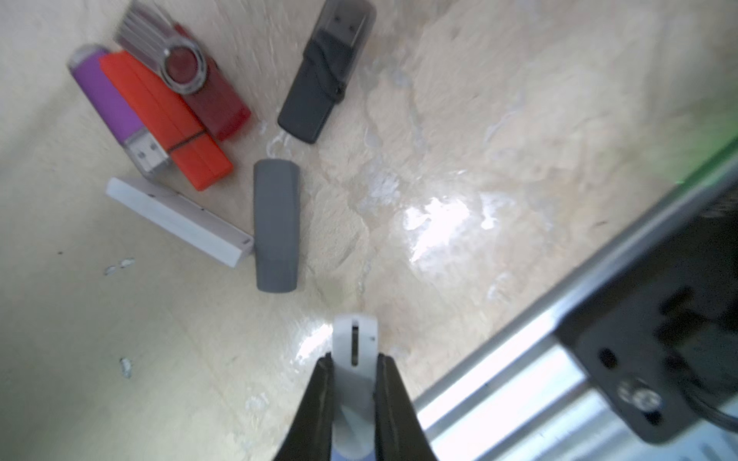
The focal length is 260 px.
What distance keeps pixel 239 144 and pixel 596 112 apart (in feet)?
0.483

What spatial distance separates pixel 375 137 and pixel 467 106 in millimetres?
39

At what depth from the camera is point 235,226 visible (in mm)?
114

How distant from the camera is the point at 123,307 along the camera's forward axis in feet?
0.393

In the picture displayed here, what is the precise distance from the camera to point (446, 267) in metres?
0.116

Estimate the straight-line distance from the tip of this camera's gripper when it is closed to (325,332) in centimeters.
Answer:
3.1

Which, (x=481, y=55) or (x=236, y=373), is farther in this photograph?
(x=236, y=373)

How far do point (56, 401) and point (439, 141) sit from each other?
0.218 meters

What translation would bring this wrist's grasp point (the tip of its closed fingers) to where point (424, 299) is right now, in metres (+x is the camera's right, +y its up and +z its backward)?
(0.030, 0.018, -0.023)

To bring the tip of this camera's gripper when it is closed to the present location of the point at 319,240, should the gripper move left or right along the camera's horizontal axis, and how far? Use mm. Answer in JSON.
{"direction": "left", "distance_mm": 18}

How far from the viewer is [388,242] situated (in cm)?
11.5

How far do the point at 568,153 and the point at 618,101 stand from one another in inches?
1.01

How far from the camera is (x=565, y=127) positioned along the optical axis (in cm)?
10.6

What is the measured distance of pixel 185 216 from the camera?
0.341 ft

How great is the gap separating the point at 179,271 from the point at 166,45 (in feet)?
0.281

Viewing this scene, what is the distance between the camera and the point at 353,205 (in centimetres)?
11.2

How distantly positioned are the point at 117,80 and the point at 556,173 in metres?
0.176

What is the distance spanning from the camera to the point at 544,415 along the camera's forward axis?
0.126m

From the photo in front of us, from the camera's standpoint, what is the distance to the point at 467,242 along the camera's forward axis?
11.5 centimetres

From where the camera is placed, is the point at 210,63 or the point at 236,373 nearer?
the point at 210,63

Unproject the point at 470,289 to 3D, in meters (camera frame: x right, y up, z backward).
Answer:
(0.051, -0.028, -0.118)

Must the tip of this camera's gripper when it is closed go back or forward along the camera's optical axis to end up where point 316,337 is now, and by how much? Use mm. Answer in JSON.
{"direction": "forward", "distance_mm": 26}

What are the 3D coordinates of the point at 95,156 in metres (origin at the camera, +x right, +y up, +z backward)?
(-0.110, 0.027, -0.107)

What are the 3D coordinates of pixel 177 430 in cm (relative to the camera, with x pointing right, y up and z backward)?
(-9.2, -9.8, -13.1)
